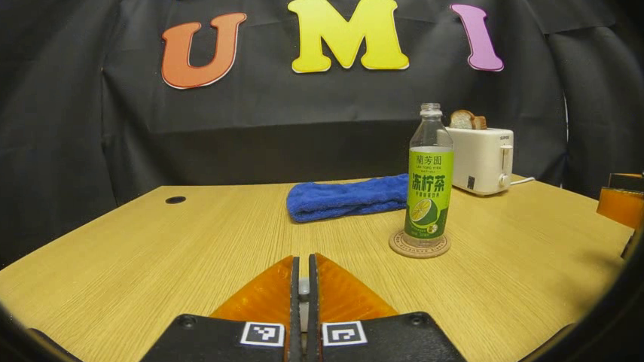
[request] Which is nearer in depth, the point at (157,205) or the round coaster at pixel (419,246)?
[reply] The round coaster at pixel (419,246)
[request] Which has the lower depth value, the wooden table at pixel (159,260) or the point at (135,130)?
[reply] The wooden table at pixel (159,260)
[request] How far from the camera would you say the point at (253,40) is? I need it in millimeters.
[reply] Roughly 572 millimeters
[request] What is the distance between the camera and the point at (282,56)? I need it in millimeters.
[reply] Roughly 586 millimeters
